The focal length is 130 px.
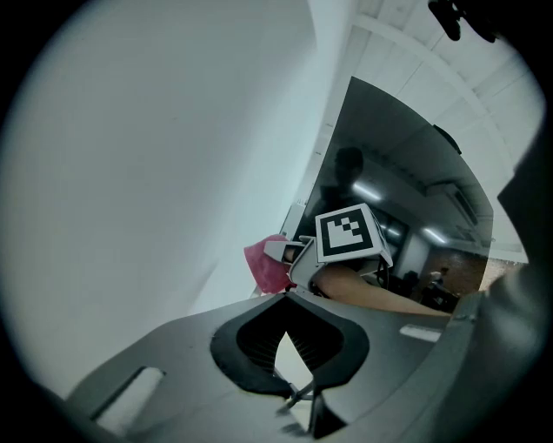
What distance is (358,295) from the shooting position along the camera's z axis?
112 mm

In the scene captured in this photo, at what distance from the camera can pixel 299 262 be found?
0.15 meters

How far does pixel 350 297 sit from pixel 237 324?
0.12m

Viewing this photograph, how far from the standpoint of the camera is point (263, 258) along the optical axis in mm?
230

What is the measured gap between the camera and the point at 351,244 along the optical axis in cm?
12.2

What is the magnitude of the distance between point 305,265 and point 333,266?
0.107 feet

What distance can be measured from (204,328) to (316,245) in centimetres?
12.8

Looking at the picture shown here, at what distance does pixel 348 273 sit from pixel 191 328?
15.0 centimetres

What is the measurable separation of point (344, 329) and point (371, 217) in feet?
0.39

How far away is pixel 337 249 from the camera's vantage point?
12.7cm

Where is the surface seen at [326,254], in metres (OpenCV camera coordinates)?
(0.052, 0.035, 0.131)

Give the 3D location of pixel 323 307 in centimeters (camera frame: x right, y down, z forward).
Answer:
(3.1, 5.7, 7.5)

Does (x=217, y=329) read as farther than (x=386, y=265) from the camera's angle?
No

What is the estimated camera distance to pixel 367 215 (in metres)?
0.13

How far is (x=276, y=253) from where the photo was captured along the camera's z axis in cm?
20.6

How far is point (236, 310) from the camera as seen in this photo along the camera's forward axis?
75mm

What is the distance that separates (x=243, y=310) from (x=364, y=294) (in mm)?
119

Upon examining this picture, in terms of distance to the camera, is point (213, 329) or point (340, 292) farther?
point (340, 292)

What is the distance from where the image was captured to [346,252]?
120 mm

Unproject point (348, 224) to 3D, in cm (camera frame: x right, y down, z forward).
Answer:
(8.0, 0.3, 13.5)
